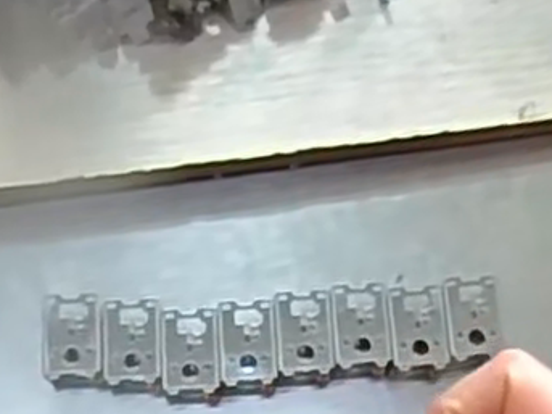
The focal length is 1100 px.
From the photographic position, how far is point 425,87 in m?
0.48

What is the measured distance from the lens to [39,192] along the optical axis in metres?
0.46

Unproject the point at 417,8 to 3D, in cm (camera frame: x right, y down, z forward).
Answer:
(6.3, -8.7, 48.6)

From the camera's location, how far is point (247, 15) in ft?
1.57

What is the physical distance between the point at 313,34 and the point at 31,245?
5.97 inches

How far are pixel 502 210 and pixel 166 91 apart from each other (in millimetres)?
154

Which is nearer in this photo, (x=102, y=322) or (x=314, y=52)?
(x=102, y=322)

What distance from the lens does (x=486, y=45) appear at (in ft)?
1.57

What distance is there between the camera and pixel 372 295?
1.432 ft

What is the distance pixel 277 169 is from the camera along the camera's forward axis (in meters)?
0.47

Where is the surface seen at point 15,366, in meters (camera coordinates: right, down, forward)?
(-0.107, 0.066, 0.453)

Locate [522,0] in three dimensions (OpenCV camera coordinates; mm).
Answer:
(109, -91, 487)

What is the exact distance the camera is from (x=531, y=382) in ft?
0.93

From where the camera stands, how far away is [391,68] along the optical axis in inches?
18.87

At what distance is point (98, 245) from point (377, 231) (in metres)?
0.12

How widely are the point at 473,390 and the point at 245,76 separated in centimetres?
22.4

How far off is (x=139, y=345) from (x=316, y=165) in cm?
11.1

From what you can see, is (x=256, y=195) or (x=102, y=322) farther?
(x=256, y=195)

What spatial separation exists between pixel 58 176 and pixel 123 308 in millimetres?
67

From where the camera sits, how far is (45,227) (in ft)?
1.51
